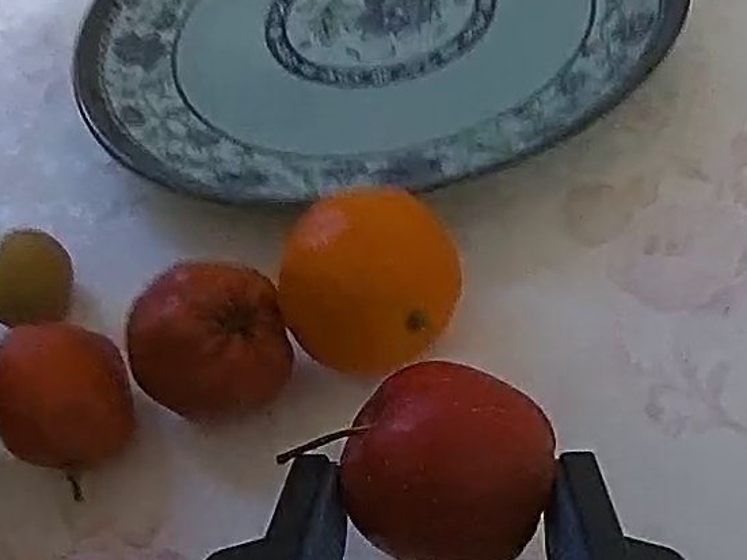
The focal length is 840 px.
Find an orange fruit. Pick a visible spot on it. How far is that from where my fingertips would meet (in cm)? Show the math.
Where the fingertips would meet: pixel (456, 496), depth ≈ 12.9 cm
Orange fruit: pixel (368, 280), depth ≈ 14.9 cm
Ahead = object depth − fingertip depth = 14.9 − 12.9 = 2.0 cm
Right of the fingertips ≈ -1.6 cm
Down from the fingertips ≈ -3.4 cm
Total distance = √(ahead² + right² + down²) = √(2.0² + (-1.6)² + (-3.4)²) = 4.3 cm
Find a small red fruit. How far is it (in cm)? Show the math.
Pixel: (202, 335)
Opposite edges: (189, 263), (224, 415)
Span in the image = √((224 − 189)² + (415 − 263)²) = 156 px
Physical span ≈ 2.9 cm
Depth = focal length × physical span ÷ span in the image = 840 × 2.9 ÷ 156 = 15.6 cm
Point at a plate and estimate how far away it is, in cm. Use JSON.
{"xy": [414, 11], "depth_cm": 23.2}
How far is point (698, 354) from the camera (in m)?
0.162
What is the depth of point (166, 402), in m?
0.154
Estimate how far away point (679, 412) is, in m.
0.155
